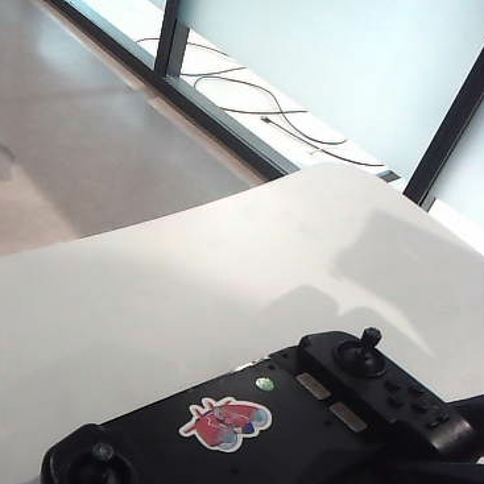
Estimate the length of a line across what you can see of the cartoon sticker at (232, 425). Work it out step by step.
Actual size ~ 3.6 cm
Endpoints: (191, 415), (259, 432)
Apparent size = sqrt((259 - 191)**2 + (432 - 415)**2) = 70 px
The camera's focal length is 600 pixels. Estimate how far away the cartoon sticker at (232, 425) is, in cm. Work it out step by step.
Distance from the camera = focal length * actual size / apparent size = 600 * 3.6 / 70 = 30.9 cm
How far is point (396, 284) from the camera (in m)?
0.47
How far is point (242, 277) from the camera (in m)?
0.44
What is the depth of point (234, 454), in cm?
29.4
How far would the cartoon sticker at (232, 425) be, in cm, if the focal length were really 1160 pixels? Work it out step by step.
Distance from the camera = focal length * actual size / apparent size = 1160 * 3.6 / 70 = 59.7 cm
